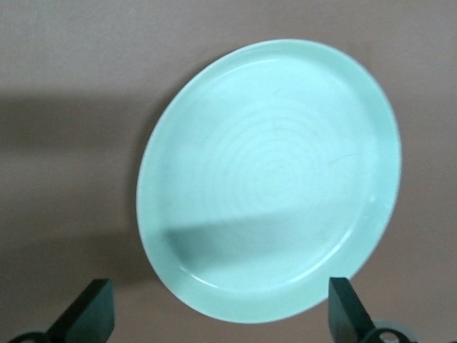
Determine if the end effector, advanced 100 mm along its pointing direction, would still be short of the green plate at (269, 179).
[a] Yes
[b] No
[b] No

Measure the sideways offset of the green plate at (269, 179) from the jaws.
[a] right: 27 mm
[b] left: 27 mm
[a] right: 27 mm

